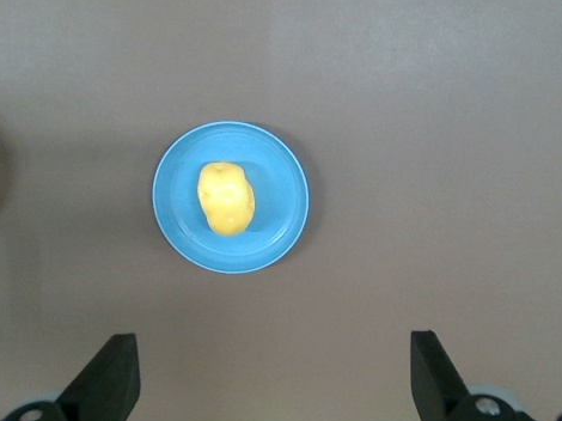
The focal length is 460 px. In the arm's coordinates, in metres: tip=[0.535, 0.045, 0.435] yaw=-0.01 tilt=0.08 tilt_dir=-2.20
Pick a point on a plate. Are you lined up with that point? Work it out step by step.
Plate: pixel (274, 172)
Where the gripper would land: (309, 157)
Gap right in the picture ≈ -0.044 m
Gap up in the picture ≈ -0.018 m
Picture right, in the arm's axes = (cos(yaw), sin(yaw)) = (cos(-0.01), sin(-0.01)) = (1.000, -0.010)
Picture up, in the arm's axes = (-sin(yaw), cos(yaw)) = (0.010, 1.000)
Move = gap right · picture right + gap up · picture up = -0.044 · (1.000, -0.010) + (-0.018) · (0.010, 1.000) = (-0.044, -0.018) m
Target = tip + move = (0.535, 0.045) + (-0.044, -0.018) = (0.491, 0.027) m
Length of the move = √((-0.044)² + (-0.018)²) = 0.048 m
Lined up (within 0.02 m)? 0.048 ≥ 0.02, so no
